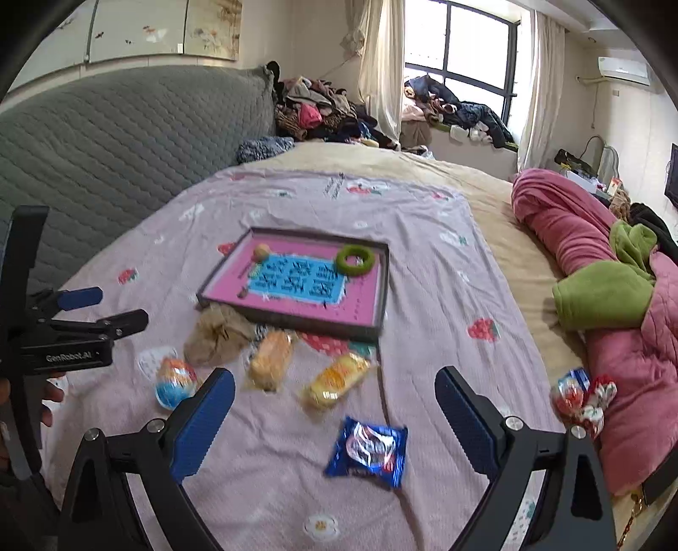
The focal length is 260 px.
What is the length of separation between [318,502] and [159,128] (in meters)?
1.133

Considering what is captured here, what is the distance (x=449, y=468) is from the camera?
0.224 meters

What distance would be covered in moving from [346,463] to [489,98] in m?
3.813

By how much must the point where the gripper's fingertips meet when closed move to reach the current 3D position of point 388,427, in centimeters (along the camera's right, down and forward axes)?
(5.8, 11.3, 13.8)

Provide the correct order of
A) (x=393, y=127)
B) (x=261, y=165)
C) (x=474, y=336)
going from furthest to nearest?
(x=393, y=127) > (x=261, y=165) > (x=474, y=336)

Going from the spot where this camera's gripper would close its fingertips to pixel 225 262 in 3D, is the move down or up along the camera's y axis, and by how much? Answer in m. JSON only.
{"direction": "up", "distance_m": 0.103}

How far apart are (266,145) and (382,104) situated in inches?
57.11

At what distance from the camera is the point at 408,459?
0.774 ft

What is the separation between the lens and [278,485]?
0.209m

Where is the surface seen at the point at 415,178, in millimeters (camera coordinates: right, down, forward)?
(342, -516, 1018)

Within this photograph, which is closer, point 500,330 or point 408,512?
point 408,512

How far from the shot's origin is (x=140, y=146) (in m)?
0.586

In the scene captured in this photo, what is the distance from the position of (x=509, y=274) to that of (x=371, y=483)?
1.790 ft

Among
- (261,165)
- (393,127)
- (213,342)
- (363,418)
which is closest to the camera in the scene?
(363,418)

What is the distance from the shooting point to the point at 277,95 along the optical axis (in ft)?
4.847

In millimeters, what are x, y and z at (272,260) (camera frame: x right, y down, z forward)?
(-127, -70, 503)

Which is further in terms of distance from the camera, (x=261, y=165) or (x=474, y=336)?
(x=261, y=165)

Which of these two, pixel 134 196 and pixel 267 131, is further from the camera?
pixel 267 131

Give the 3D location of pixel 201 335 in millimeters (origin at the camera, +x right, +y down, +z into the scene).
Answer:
(-188, 54, 326)

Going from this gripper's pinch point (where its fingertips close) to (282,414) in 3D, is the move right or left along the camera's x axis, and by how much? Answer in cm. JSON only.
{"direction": "left", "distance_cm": 6.3}

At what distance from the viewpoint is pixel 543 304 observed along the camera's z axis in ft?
1.484

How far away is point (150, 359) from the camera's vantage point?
1.008 ft

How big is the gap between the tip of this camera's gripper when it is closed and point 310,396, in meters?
0.167

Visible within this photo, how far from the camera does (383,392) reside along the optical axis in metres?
0.304

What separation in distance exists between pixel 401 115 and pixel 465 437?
2.689 m

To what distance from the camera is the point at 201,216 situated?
2.079 ft

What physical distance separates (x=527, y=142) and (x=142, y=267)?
3.195 metres
